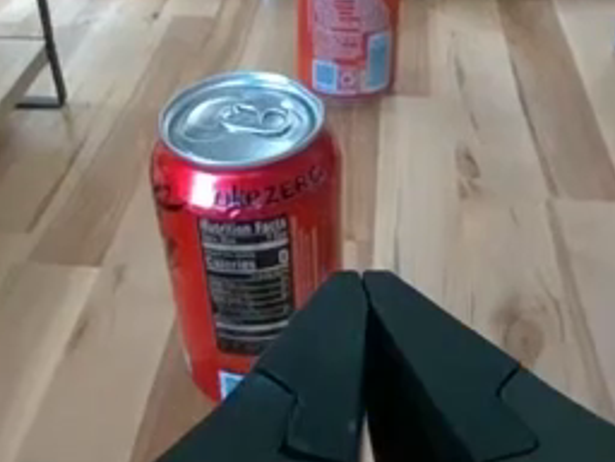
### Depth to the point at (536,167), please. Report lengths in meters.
approx. 0.440 meters

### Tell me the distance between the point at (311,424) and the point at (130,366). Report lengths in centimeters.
approx. 28.4 centimeters

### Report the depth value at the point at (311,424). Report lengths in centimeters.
approx. 6.5 centimeters

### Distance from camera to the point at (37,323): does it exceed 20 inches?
no

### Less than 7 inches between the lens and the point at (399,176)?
no

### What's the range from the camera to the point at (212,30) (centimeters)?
approx. 58.4 centimeters

